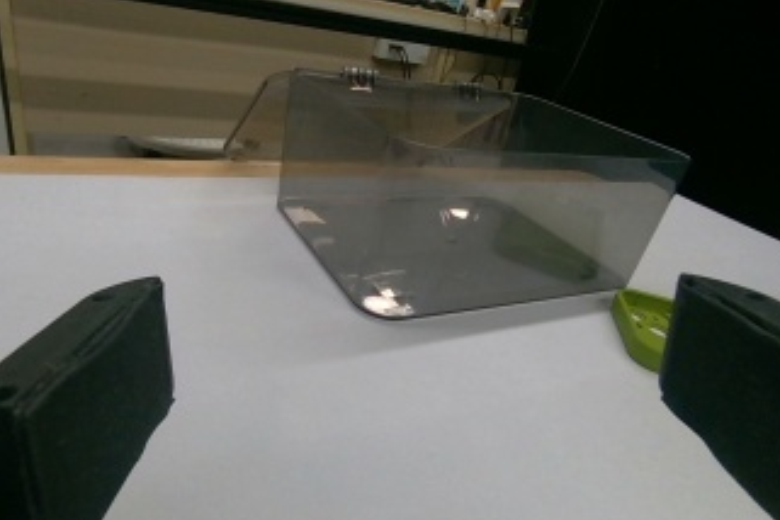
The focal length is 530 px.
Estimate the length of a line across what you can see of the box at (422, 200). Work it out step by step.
Real size ≈ 25.5 cm
Edge pixels: (280, 180), (653, 233)
Size in the image = √((653 - 280)² + (233 - 180)²) = 377 px
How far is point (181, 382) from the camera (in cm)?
21.7
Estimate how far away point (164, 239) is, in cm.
31.7
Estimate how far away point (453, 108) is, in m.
0.437
